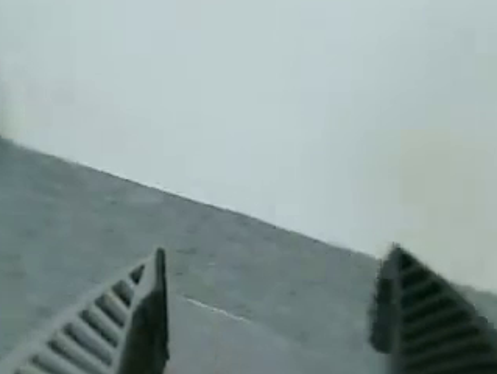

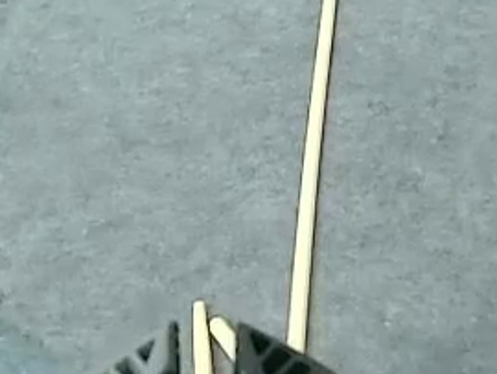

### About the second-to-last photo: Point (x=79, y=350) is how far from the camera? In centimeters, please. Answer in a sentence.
The depth of point (x=79, y=350) is 9.9 cm.

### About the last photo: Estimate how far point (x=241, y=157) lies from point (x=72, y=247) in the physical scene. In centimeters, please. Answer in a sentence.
The 3D distance between point (x=72, y=247) and point (x=241, y=157) comes to 6.9 cm.

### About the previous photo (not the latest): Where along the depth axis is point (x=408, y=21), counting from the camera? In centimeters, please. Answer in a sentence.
The distance from the camera to point (x=408, y=21) is 38.4 cm.

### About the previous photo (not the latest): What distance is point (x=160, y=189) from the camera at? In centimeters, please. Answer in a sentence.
Measured from the camera, point (x=160, y=189) is 51.4 cm away.

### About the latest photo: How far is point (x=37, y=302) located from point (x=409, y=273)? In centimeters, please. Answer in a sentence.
Point (x=409, y=273) lies at a distance from point (x=37, y=302) of about 12.3 cm.

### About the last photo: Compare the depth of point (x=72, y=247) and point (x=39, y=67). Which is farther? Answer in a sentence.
Of the pair point (x=72, y=247) and point (x=39, y=67), the one farther out is point (x=39, y=67).

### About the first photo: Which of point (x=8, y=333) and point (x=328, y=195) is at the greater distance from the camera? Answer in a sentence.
For point (x=8, y=333) versus point (x=328, y=195), the deeper object is point (x=328, y=195).

